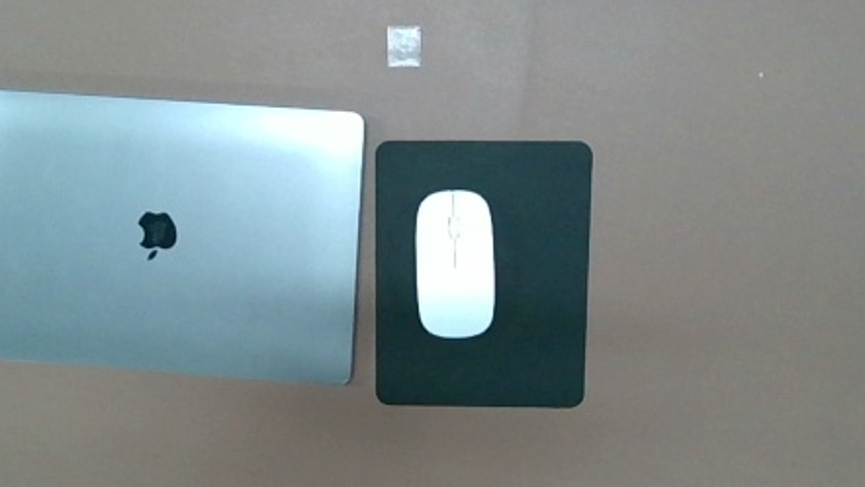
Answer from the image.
Operator: Camera's view: is leftward or rightward the way to push the laptop @ <153, 233> so it ends up touching the small pale scrap @ <400, 38>? Answer in JSON.
Robot: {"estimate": "rightward"}
Operator: Which would need a bigger patch of clear table to be put down, the laptop @ <153, 233> or the mouse @ <453, 218>? Answer in JSON.
Robot: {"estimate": "the laptop"}
Operator: Would a negative result for the width of the laptop @ <153, 233> minus the width of the mouse @ <453, 218> indicate a calculation mistake? Answer in JSON.
Robot: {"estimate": "yes"}
Operator: Horizontally in the camera view, the space between the mouse @ <453, 218> and the laptop @ <153, 233> lies on which side of the mouse @ <453, 218>, right or left? Answer in JSON.
Robot: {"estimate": "left"}
Operator: Scanning upward from the bottom edge of the image, which of the small pale scrap @ <400, 38> or the laptop @ <153, 233> do you hit last? Answer in JSON.
Robot: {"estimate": "the small pale scrap"}
Operator: A graduated filter darkens the photo progressively toward its bottom edge. Which of the small pale scrap @ <400, 38> or the mouse @ <453, 218> gets darkened more? Answer in JSON.
Robot: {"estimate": "the mouse"}
